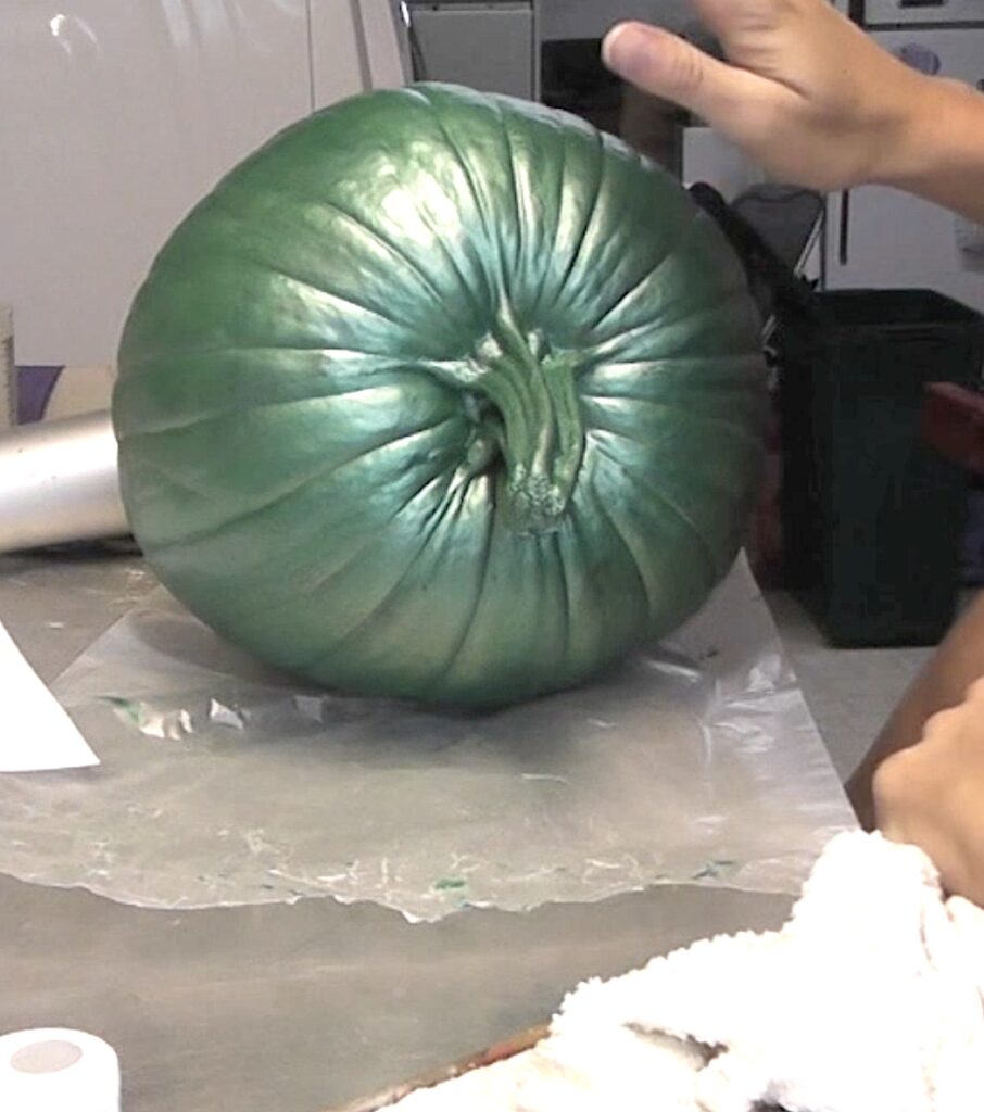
Q: Verify: width of the green painted pumpkin near column 442, row 401 > 5 in? Write 1 for yes and 0 for no.
A: 1
Q: Tell me if the pumpkin stem near column 527, row 419 is wider than 3 in. Write 1 for yes and 0 for no.
A: 0
Q: What's the camera depth reading for the pumpkin stem near column 527, row 419? Tell me briefly.
A: Along the camera's viewing axis, the pumpkin stem near column 527, row 419 is 45.1 in out.
Q: In this picture, how far from the camera is the green painted pumpkin near column 442, row 401? Tell me briefly.
A: From the lens, the green painted pumpkin near column 442, row 401 is about 46.6 in away.
